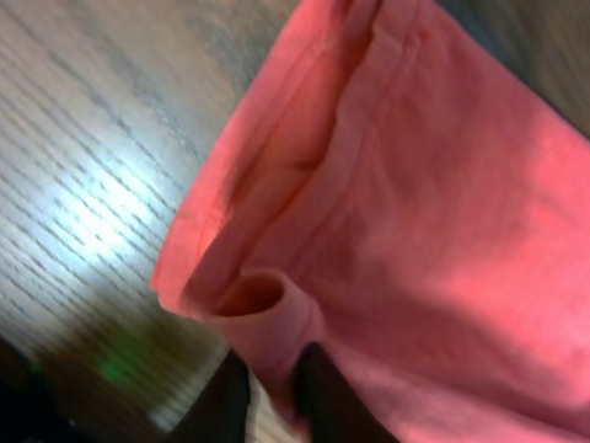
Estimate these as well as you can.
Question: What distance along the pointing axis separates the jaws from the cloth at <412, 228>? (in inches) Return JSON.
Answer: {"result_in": 3.1}

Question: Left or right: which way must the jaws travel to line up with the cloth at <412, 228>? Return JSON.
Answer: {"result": "right"}

